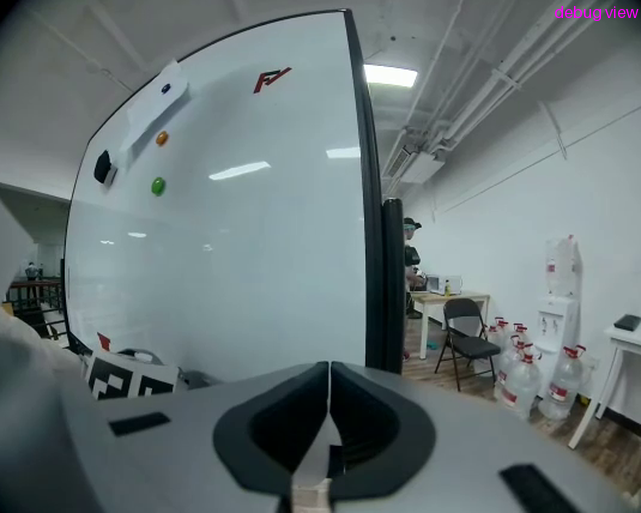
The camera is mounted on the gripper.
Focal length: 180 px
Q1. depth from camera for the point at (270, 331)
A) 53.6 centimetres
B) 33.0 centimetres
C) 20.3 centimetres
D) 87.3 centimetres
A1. C) 20.3 centimetres

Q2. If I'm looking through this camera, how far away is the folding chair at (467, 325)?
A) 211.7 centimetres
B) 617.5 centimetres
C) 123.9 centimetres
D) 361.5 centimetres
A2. A) 211.7 centimetres

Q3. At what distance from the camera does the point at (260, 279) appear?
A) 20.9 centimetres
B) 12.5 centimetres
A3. A) 20.9 centimetres

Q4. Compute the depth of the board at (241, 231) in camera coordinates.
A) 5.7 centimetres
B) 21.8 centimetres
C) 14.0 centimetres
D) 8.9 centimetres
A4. B) 21.8 centimetres

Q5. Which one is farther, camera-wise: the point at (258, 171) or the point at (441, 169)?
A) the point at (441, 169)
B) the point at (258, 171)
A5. A) the point at (441, 169)

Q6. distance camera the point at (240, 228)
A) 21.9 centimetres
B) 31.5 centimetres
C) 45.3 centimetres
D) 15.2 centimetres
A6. A) 21.9 centimetres

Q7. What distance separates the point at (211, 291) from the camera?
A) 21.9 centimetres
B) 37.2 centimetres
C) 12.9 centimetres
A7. A) 21.9 centimetres

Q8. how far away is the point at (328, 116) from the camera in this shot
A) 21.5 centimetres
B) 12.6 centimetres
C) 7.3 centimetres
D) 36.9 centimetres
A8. A) 21.5 centimetres

